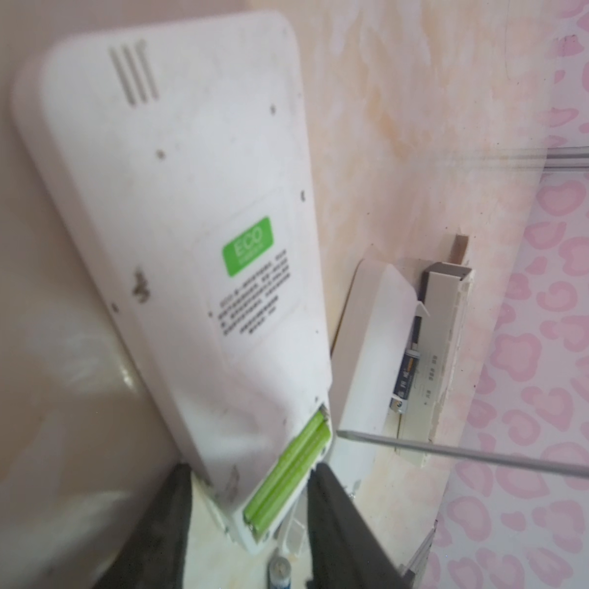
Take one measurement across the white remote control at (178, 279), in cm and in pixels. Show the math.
Real size ≈ 8.7 cm
Endpoints: (149, 26), (202, 478)
Size in pixels = √((202 − 149)² + (478 − 26)²) = 455 px
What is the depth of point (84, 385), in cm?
7.0
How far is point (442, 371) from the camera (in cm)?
23.0
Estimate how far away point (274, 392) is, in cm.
9.0
